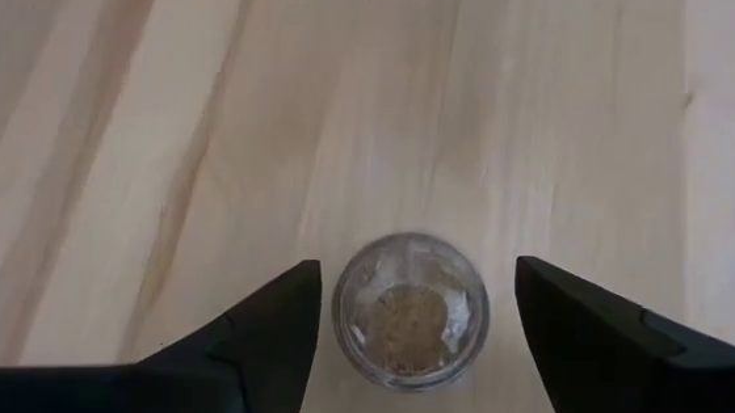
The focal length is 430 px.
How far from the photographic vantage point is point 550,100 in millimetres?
171

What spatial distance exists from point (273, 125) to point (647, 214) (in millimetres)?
149

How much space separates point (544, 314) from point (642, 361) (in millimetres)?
26

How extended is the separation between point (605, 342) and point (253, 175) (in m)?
0.138

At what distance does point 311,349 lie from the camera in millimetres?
97

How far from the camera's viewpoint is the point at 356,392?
0.146 metres

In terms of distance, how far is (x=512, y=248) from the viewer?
156 mm

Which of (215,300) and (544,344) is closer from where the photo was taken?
(544,344)

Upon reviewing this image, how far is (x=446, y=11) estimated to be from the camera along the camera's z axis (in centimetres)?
18.7

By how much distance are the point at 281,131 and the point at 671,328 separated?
5.78 inches

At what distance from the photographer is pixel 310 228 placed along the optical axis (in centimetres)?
16.4

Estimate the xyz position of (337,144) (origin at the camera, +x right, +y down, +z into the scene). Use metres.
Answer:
(-0.012, -0.025, 0.173)

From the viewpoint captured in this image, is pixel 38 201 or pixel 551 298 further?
pixel 38 201

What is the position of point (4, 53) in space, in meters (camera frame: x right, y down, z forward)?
(-0.170, -0.072, 0.200)

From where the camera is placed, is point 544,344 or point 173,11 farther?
point 173,11

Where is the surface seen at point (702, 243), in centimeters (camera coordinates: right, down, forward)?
(12.1, 1.3, 15.0)

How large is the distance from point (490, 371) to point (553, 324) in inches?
2.67

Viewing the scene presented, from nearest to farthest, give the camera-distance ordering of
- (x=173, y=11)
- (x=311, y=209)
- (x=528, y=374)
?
(x=528, y=374) < (x=311, y=209) < (x=173, y=11)

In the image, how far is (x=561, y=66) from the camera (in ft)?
0.573

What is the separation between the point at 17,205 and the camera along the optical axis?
6.97 inches

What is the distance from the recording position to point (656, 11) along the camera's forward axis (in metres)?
0.178

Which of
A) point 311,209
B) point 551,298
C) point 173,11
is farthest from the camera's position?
point 173,11

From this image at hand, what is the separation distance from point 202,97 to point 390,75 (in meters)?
0.081
